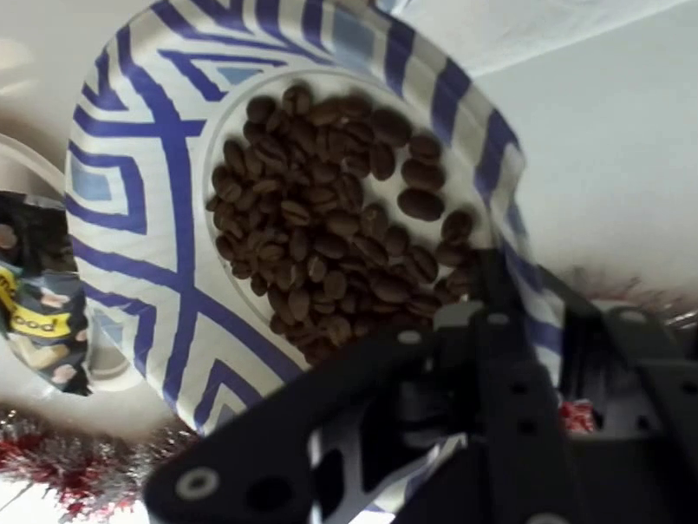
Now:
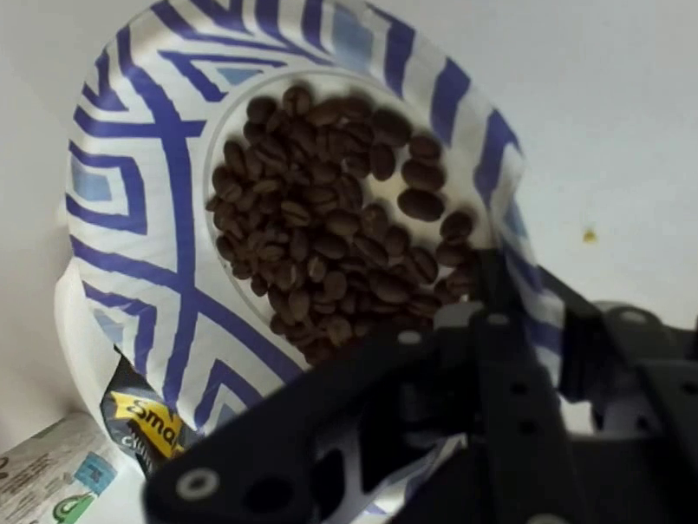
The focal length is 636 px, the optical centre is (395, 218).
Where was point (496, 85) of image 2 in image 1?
hidden
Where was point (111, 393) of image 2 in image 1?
out of view
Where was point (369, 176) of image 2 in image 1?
moved
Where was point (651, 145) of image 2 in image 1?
hidden
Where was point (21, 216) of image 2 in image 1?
out of view
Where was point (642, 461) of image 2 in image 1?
on the gripper
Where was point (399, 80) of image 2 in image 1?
moved
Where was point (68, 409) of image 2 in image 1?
out of view
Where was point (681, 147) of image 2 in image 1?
hidden
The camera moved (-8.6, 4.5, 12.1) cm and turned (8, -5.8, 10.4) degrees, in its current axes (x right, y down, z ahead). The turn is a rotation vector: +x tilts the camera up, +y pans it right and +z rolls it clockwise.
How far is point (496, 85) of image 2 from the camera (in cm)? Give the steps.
Same point in image 1: hidden, so can't triangulate
Depth by eye ≈ 23.1 cm
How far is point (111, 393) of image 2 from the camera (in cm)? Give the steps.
Same point in image 1: out of view, so can't triangulate
Depth by eye ≈ 36.9 cm
